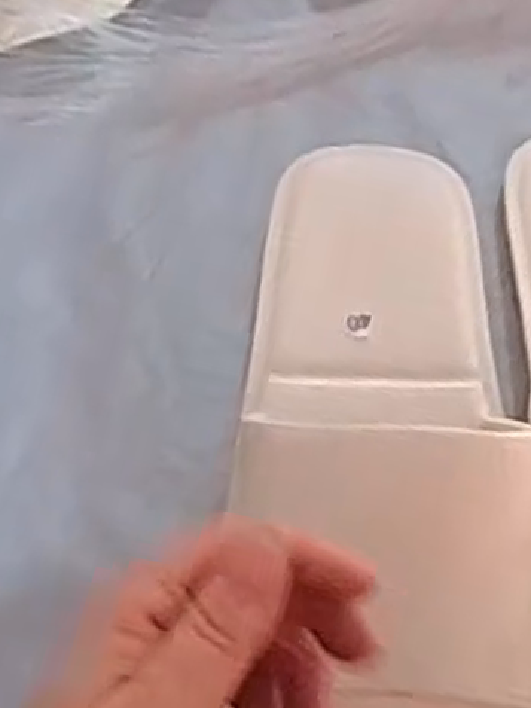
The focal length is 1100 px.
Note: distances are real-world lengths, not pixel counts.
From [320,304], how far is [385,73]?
0.13 metres

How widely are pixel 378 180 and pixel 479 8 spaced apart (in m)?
0.12

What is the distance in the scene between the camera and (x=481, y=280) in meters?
0.46

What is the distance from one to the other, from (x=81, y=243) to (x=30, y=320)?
1.53 inches

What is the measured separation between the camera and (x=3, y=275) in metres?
0.48

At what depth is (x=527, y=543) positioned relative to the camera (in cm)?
37.7

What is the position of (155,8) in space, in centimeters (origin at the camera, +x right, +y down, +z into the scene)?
(-5.4, -16.7, 52.5)

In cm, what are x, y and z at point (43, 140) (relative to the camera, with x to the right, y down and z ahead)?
(-9.8, -9.6, 49.5)

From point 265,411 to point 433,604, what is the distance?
10.3cm

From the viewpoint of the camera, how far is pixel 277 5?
53.1 centimetres

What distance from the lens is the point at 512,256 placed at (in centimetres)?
46.4

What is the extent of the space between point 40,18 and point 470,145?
0.21 meters

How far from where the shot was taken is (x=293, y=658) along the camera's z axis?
0.32 meters

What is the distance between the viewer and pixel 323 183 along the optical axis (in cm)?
47.1

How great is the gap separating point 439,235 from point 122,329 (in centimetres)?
13.7

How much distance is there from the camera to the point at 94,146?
1.620ft

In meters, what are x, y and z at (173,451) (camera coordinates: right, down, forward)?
(-0.034, 0.036, 0.437)

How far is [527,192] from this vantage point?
1.551ft
